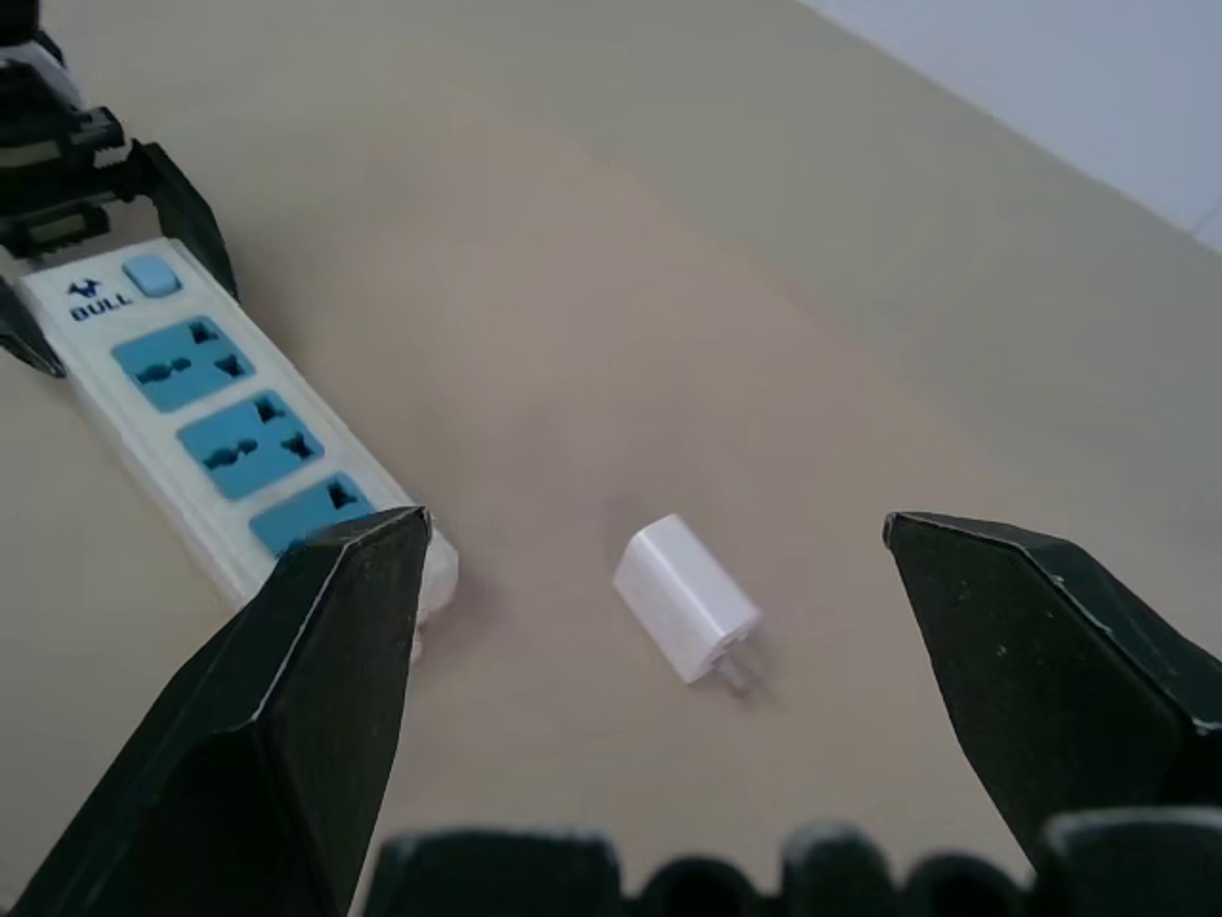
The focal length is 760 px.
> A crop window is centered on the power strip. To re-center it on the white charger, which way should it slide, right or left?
right
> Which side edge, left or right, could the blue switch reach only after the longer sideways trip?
right
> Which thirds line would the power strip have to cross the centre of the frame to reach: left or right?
right
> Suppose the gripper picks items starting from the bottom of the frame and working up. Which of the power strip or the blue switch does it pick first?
the power strip
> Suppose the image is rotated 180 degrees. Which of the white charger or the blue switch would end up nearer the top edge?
the white charger
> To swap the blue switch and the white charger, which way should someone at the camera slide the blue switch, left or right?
right
